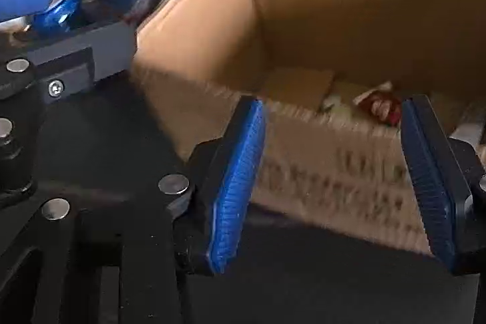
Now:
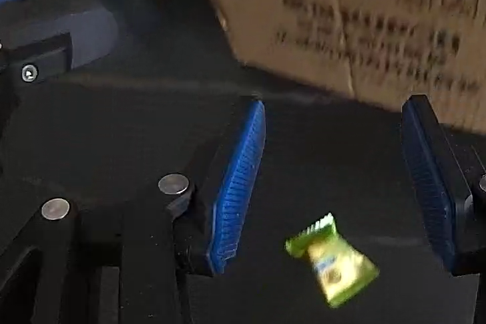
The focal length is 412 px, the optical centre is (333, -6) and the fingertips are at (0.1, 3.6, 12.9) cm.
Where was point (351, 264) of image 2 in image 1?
out of view
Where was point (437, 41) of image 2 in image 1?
[381, 199]
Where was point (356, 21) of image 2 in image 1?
[304, 178]
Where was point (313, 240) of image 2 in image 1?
out of view
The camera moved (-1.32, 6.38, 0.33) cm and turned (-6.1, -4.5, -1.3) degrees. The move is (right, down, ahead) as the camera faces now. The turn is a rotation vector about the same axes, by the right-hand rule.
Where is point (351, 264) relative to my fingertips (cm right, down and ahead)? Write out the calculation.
Same point in image 1: out of view, so can't triangulate
Estimated depth: about 18.7 cm
Right of the camera: about 1.0 cm
Down from the camera: about 14.4 cm
Offset = (right, down, depth) - fingertips = (1.0, 14.4, 18.7) - (0.1, 3.6, 12.9) = (0.9, 10.8, 5.8) cm
Between the fingers? no
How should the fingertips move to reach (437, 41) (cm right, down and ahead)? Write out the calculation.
Same point in image 1: (381, 199)
Lens distortion: too large to triangulate
Estimated depth: about 20.0 cm
Right of the camera: about 5.2 cm
Down from the camera: about 2.3 cm
Offset = (right, down, depth) - fingertips = (5.2, 2.3, 20.0) - (0.1, 3.6, 12.9) = (5.1, -1.3, 7.1) cm
Between the fingers? no
